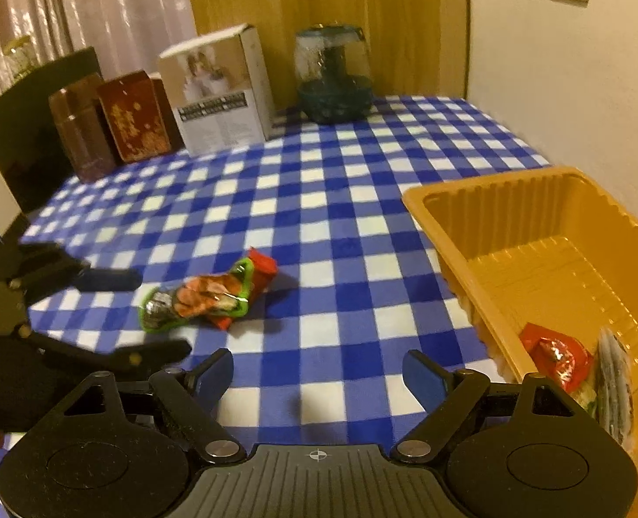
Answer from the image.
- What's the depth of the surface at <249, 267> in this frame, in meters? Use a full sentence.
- The camera sees the surface at <249, 267> at a depth of 0.227 meters.
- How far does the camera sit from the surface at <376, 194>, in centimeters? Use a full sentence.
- Relative to the camera, the surface at <376, 194> sits at a depth of 34.4 centimeters.
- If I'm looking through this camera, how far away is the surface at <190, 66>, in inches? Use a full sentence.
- From the viewpoint of this photo, the surface at <190, 66> is 15.1 inches away.
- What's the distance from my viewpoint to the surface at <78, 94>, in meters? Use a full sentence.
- Measured from the camera, the surface at <78, 94> is 0.401 meters away.
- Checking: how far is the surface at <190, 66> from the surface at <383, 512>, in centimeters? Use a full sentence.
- The direct distance between the surface at <190, 66> and the surface at <383, 512> works out to 50.5 centimeters.
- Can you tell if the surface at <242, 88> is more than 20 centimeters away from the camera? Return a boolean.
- true
